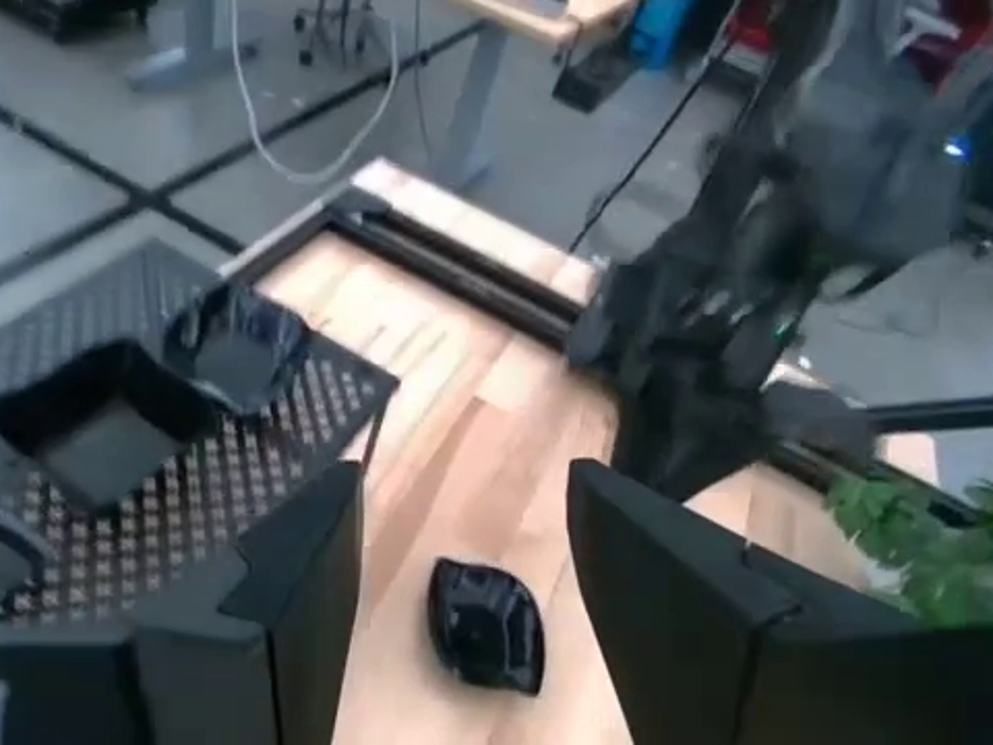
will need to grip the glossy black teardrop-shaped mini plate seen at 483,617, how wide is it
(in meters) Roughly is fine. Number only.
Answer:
0.08
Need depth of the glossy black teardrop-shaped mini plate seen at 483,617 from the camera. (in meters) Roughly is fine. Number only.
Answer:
0.46
